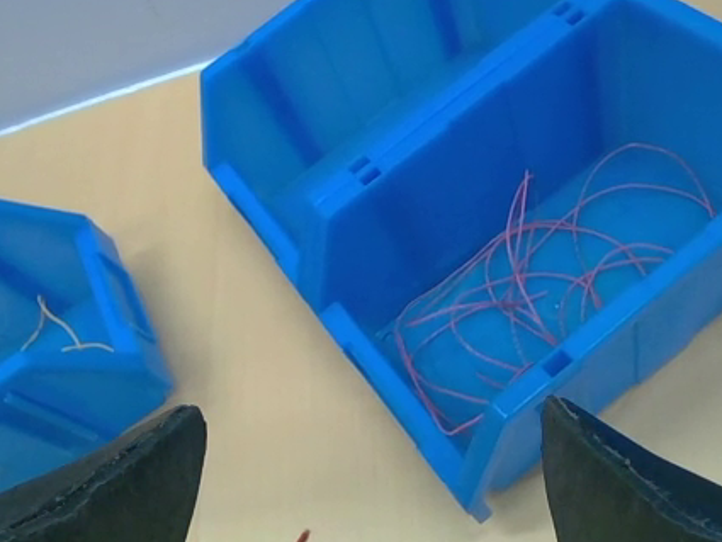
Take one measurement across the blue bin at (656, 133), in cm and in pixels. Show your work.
Actual span: about 24.4 cm
Edge pixels: (318, 314), (703, 15)
Span in the image = sqrt((703 - 318)^2 + (314 - 15)^2) = 487 px
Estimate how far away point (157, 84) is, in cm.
61.5
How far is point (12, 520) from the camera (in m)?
0.08
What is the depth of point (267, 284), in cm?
46.9
